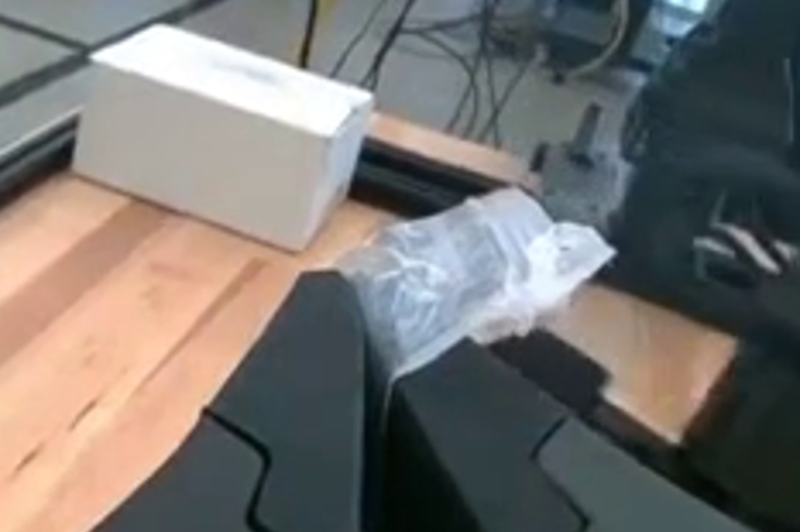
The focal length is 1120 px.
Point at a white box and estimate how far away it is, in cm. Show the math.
Location: (221, 132)
Endpoints: (190, 213), (243, 53)
Apparent size = √((243 − 190)² + (213 − 53)²) = 169 px
True size ≈ 10.8 cm
Distance = focal length × true size ÷ apparent size = 1120 × 10.8 ÷ 169 = 71.6 cm
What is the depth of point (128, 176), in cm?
68.8
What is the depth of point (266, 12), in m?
3.658
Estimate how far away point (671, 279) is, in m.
0.704
